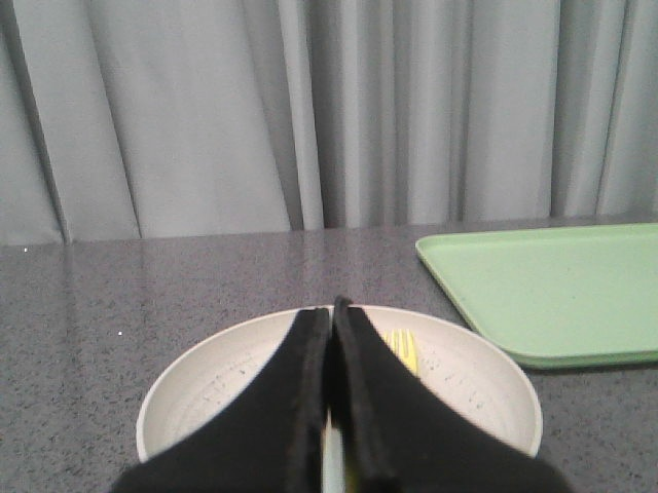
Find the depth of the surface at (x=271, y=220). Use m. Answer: 0.653 m
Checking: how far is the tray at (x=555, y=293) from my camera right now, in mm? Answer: 427 mm
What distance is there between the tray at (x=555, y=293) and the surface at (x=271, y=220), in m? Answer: 0.354 m
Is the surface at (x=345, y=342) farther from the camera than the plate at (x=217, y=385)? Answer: no
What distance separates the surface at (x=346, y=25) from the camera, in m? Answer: 0.587 m
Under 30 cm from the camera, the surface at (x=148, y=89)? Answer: no
